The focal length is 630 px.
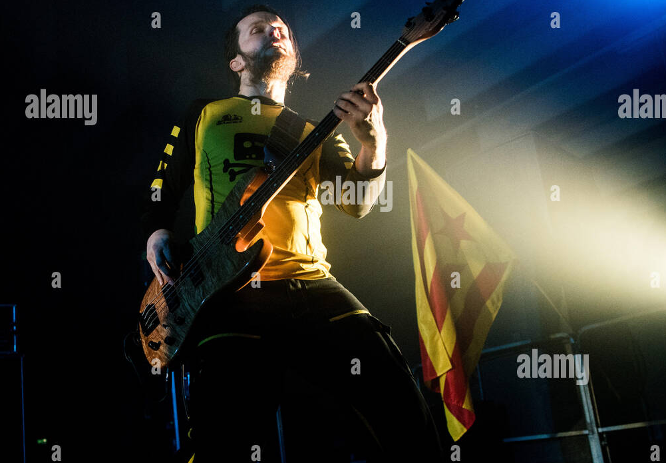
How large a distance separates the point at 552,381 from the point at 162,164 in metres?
4.18

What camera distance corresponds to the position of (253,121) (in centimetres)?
231

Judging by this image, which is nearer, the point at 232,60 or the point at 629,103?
the point at 232,60

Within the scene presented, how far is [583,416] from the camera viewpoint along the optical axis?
17.1 feet

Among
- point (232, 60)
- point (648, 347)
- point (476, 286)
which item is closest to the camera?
point (232, 60)

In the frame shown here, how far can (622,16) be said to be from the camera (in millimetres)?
5311

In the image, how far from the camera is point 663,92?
621 centimetres

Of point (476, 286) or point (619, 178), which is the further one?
point (619, 178)

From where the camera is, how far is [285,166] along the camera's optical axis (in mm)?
2117

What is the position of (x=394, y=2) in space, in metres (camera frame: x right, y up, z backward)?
(0.50, 1.85, -5.05)

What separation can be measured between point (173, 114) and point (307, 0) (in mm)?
1527

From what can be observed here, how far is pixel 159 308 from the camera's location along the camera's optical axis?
2.26 m

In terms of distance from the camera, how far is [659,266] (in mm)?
6243

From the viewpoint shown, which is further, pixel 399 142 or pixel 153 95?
pixel 399 142

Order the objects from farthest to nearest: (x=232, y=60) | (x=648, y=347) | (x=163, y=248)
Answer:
(x=648, y=347) → (x=232, y=60) → (x=163, y=248)

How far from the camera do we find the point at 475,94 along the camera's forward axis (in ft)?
20.6

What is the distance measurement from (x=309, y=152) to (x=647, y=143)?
5837mm

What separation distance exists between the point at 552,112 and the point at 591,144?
83 cm

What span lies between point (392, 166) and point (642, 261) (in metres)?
2.73

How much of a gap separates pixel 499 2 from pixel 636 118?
7.42ft

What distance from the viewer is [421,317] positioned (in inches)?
197

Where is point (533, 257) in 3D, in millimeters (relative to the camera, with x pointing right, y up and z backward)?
(1896, -246, -5865)

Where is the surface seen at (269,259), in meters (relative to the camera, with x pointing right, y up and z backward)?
(-0.20, -0.09, -1.99)
